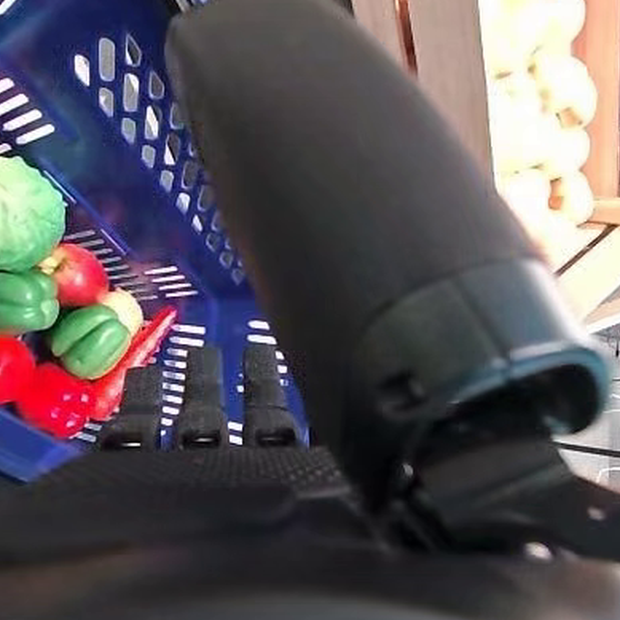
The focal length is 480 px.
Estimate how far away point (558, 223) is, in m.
0.600
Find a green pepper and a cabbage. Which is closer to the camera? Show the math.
Green pepper: pixel (8, 302), depth ≈ 45.7 cm
Cabbage: pixel (5, 214), depth ≈ 41.2 cm
Depths: 41.2 < 45.7
Closer: cabbage
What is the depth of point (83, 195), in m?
0.482
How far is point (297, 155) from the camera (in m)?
0.066
